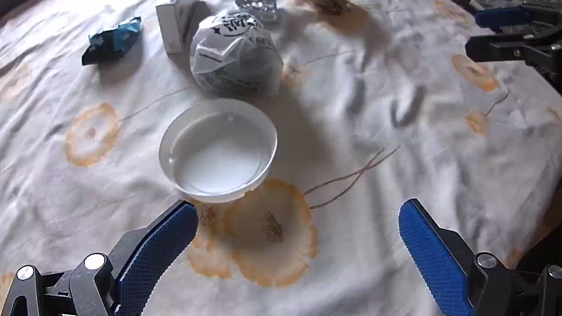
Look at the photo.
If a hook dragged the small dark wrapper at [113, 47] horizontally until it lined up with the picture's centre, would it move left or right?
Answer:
right
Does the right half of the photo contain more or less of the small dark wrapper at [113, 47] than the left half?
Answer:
less
